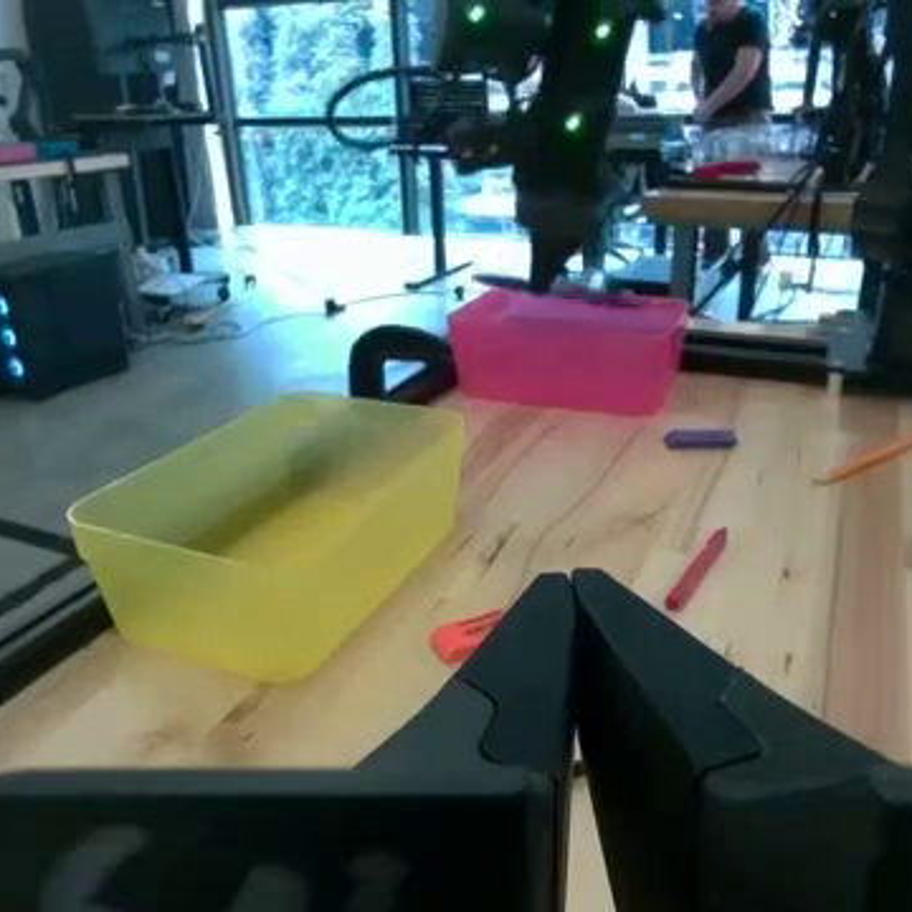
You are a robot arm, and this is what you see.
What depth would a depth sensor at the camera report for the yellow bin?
47.4 cm.
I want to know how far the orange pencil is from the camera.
56.7 cm.
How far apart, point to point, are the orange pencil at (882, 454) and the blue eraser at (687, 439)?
13.3 cm.
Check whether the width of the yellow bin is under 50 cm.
Yes.
